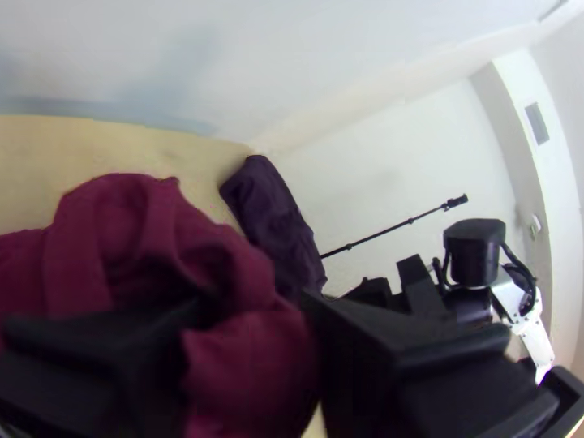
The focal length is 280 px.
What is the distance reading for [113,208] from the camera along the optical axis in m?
0.087

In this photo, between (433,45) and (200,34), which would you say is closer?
(200,34)

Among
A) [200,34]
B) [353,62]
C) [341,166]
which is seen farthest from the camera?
[341,166]

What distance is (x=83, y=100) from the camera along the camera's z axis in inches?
9.47

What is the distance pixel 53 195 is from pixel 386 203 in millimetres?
1677

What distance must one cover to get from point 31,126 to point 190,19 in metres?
0.195

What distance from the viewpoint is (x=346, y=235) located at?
67.46 inches

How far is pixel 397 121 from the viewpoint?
156.2 centimetres

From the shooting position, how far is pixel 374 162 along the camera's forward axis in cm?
163.3

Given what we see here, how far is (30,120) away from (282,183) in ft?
1.315

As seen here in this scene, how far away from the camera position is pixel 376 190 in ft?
5.409

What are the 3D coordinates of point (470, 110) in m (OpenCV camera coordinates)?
(1.186, -0.693, 1.451)

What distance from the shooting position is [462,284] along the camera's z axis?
0.222 meters

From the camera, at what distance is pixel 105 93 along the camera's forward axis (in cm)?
25.9

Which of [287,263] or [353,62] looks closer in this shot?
[287,263]

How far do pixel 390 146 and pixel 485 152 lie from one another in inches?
26.76

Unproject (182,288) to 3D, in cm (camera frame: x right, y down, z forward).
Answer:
(-3.8, 2.4, 9.0)

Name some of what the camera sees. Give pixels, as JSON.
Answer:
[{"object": "t-shirt", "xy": [113, 242]}]
